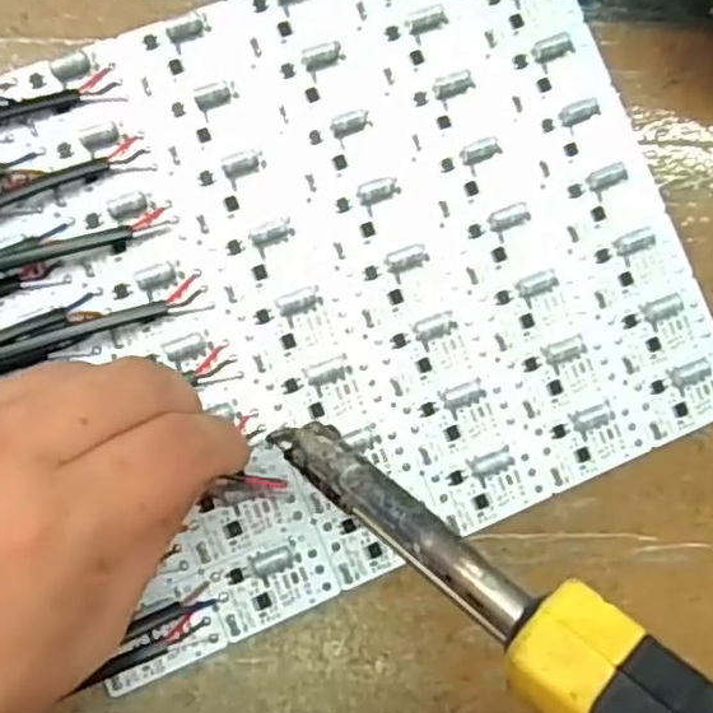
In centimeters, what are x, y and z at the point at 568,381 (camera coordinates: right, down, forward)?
(7.6, 0.9, 27.5)

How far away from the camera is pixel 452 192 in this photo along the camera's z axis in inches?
10.76

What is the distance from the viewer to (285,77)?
270 millimetres

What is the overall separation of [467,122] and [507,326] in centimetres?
7.5

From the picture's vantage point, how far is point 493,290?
0.273 meters

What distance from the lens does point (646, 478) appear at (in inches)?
10.95

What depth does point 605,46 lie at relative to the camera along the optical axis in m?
0.280

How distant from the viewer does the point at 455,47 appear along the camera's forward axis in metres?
0.275

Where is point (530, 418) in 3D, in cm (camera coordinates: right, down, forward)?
(6.2, 2.2, 27.3)

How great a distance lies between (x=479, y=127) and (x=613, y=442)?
123mm

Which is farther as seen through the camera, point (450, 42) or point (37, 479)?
point (450, 42)

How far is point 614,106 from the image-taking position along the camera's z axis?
10.99 inches

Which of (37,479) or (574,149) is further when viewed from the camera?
(574,149)

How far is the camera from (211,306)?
0.267m

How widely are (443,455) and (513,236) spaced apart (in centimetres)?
8.2

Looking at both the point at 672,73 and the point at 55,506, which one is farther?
the point at 672,73

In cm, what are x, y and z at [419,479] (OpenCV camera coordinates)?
(2.2, 4.2, 27.0)

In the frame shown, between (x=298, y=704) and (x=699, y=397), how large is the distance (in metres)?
0.177

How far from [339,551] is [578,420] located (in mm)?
95

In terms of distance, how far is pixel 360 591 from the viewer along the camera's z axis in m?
0.268

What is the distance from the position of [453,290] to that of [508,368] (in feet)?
0.111
